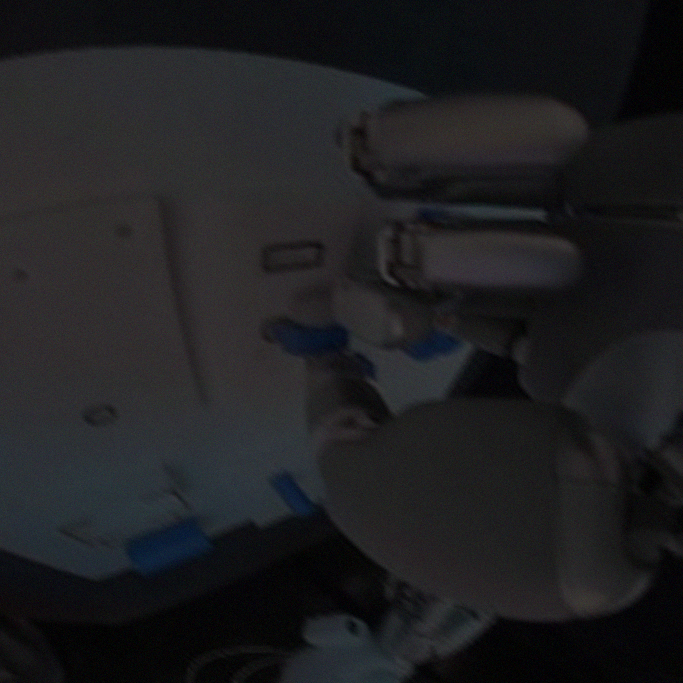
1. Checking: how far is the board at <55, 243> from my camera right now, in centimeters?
7.7 cm
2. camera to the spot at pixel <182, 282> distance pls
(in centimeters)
11.2 cm
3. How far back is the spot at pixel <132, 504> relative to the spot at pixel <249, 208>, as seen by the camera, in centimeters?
3.7 cm
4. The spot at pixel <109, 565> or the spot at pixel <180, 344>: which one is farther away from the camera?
the spot at pixel <109, 565>
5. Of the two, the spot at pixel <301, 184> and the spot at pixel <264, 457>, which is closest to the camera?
the spot at pixel <301, 184>
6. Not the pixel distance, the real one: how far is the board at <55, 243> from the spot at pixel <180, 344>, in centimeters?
5.8 cm
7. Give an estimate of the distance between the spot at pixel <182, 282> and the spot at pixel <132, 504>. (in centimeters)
13.5 cm
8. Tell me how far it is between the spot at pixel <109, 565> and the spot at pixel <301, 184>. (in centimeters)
32.2 cm
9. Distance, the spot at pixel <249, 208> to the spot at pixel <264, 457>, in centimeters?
17.2 cm
